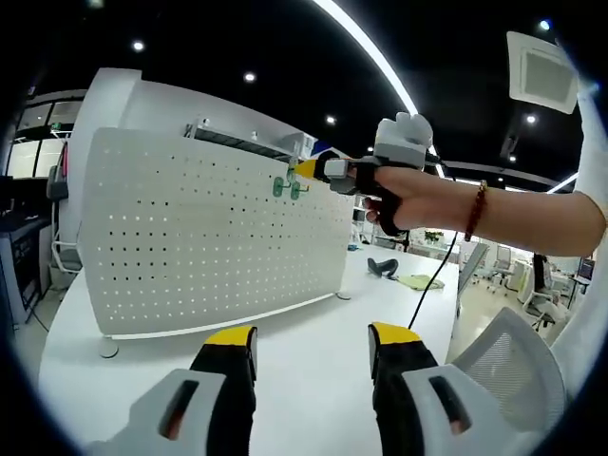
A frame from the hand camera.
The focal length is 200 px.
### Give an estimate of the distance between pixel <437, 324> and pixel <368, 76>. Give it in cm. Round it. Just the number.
299

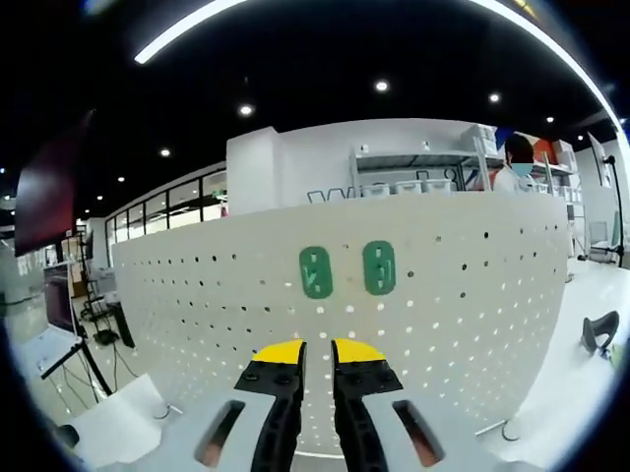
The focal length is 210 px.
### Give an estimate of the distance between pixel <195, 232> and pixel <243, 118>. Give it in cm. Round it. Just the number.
317

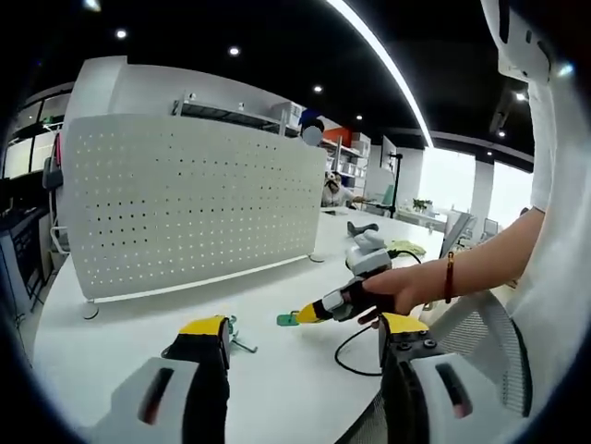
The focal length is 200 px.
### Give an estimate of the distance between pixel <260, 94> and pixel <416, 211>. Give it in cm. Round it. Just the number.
365

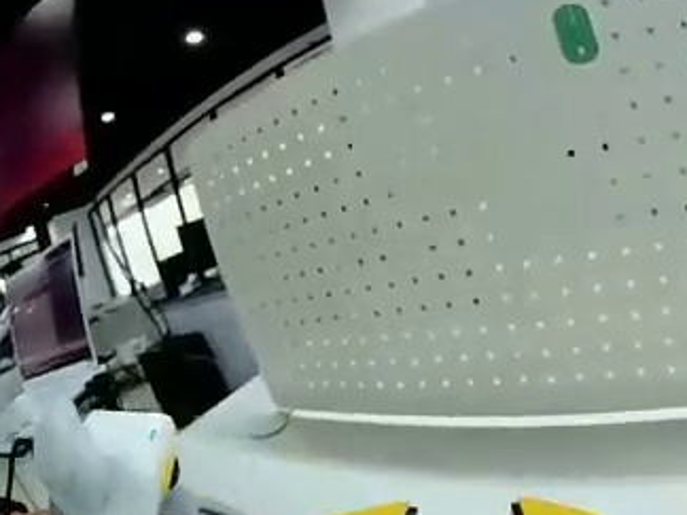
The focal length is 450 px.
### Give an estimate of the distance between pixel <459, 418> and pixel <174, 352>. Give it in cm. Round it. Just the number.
247

